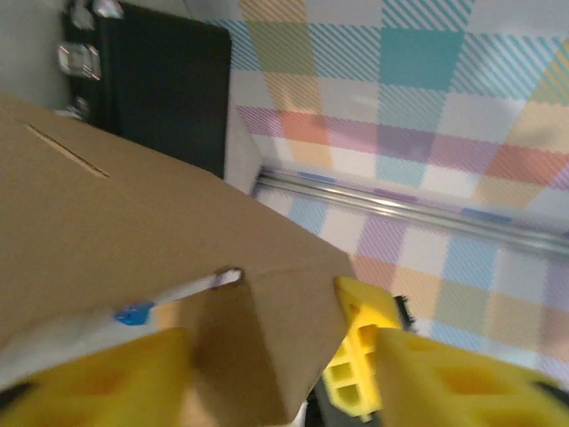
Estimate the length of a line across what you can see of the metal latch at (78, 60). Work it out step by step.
Physical size ~ 2.7 cm
Opposite edges: (77, 76), (81, 44)
Size in pixels = sqrt((81 - 77)**2 + (76 - 44)**2) = 32 px
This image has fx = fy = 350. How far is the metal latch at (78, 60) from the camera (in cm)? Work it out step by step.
Depth = focal length * physical size / size in pixels = 350 * 2.7 / 32 = 29.5 cm
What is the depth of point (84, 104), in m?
0.320
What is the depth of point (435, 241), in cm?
72.8
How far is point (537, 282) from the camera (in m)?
0.656
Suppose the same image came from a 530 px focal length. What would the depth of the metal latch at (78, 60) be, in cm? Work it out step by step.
Depth = focal length * physical size / size in pixels = 530 * 2.7 / 32 = 44.7 cm
